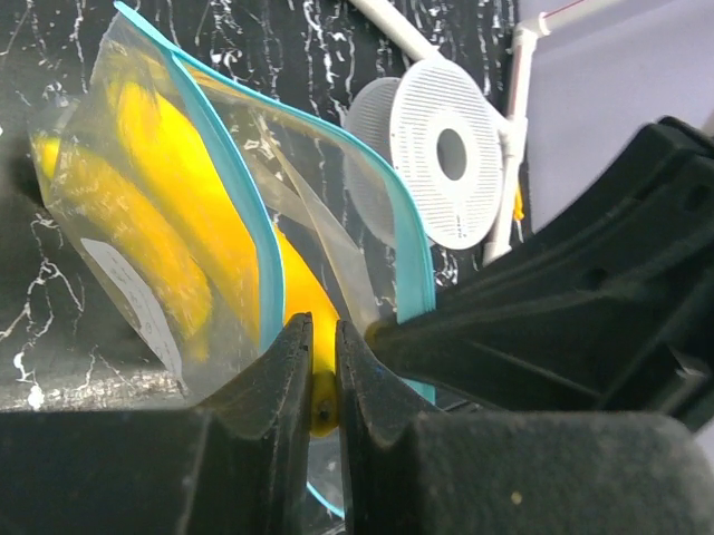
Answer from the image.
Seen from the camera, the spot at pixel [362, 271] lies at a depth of 17.9 cm.
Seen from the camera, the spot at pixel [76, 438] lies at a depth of 3.1 cm.
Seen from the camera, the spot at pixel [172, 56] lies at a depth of 15.8 cm.
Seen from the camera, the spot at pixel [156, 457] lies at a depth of 3.1 cm.
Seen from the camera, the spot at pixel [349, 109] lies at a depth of 50.0 cm.
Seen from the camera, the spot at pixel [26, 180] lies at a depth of 29.5 cm.
